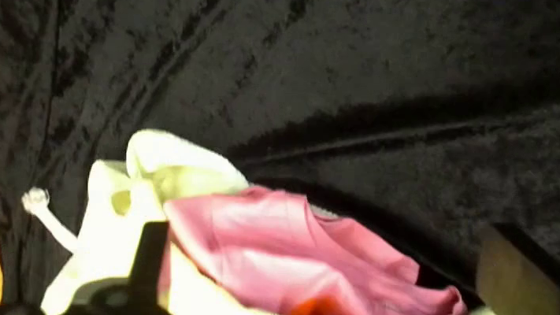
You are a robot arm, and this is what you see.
camera to the pink garment at (x=279, y=261) distance pls
=> 35 cm
depth from camera for point (x=124, y=94)
=> 47 cm
Checking: how far is point (x=488, y=266) from my camera right now?
=> 16 cm
delta depth point (x=28, y=298) vs point (x=345, y=180)?
=> 8 cm
For this image, determine the depth of point (x=353, y=221).
=> 44 cm
Please report the distance between the lens and point (x=537, y=165).
=> 43 cm
